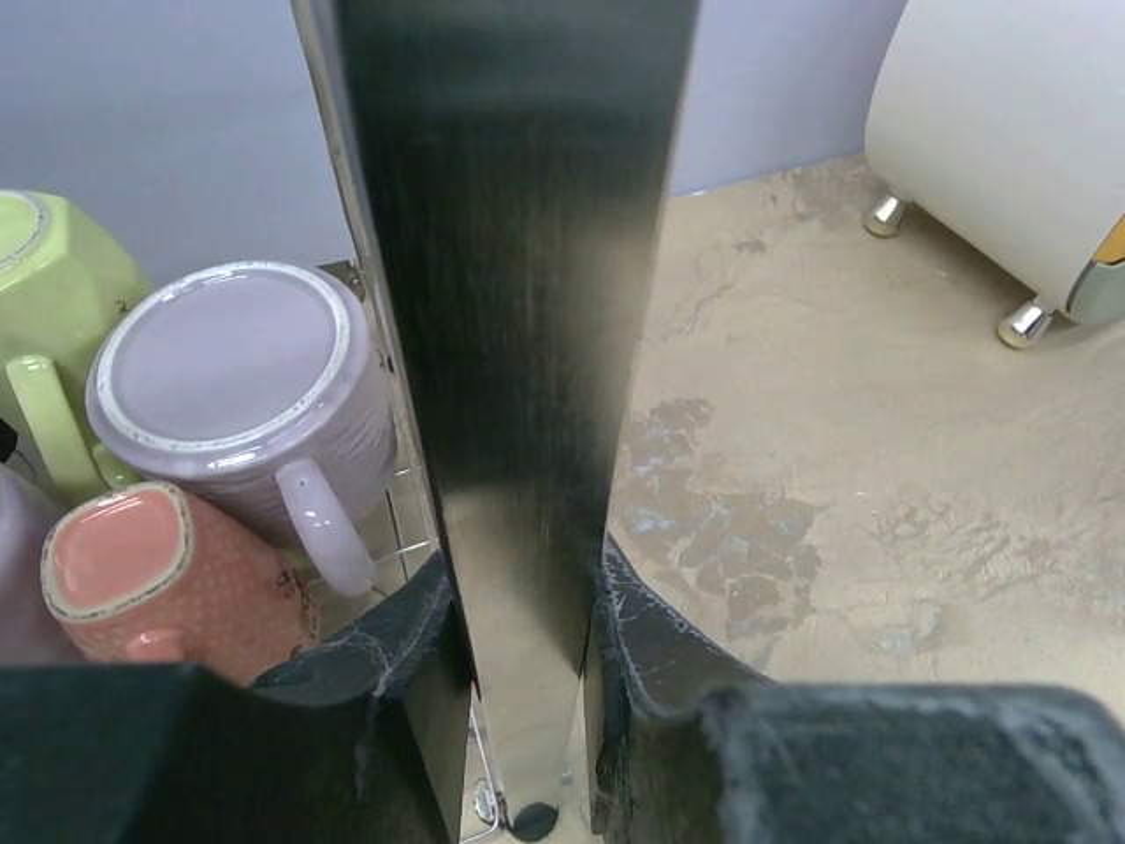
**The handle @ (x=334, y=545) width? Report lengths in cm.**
1.7

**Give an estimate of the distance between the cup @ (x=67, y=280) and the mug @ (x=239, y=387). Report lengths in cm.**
7.9

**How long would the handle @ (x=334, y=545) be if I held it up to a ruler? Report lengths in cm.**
5.5

